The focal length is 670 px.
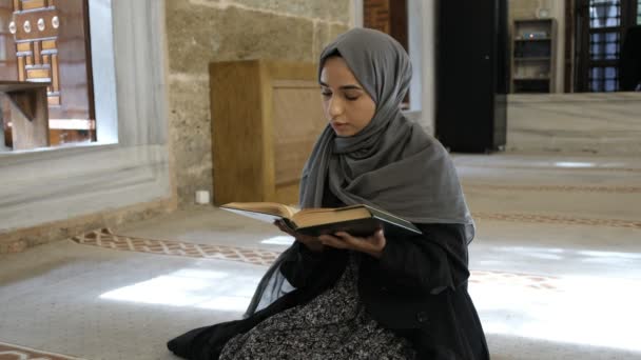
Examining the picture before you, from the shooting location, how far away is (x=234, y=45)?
4.59m

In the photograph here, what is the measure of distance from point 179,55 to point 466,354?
3.17 metres

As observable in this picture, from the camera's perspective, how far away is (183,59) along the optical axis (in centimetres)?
416

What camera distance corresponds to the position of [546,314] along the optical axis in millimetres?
2156

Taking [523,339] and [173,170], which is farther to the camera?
[173,170]

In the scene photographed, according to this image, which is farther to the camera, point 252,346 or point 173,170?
point 173,170

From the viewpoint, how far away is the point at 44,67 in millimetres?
4992

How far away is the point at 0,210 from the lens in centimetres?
310

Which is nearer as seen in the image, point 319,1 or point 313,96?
point 313,96

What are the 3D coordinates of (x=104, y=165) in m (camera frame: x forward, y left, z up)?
(3.68, 1.18, 0.08)

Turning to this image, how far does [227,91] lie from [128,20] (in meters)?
0.77

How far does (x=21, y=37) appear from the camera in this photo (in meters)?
5.09

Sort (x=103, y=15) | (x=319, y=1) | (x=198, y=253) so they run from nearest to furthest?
1. (x=198, y=253)
2. (x=103, y=15)
3. (x=319, y=1)

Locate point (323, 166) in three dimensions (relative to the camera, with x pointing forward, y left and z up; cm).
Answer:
(153, -1, 3)

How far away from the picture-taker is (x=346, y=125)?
146 centimetres

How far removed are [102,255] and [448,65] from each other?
574cm

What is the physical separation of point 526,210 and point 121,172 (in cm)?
247

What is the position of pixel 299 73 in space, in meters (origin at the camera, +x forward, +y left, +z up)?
(4.48, 0.14, 0.72)

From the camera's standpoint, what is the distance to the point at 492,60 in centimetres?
770

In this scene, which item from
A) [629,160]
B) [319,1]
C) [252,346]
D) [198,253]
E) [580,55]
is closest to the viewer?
[252,346]

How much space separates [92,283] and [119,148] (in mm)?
1320

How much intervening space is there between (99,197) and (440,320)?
2667 millimetres

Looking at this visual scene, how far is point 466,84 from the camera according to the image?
311 inches
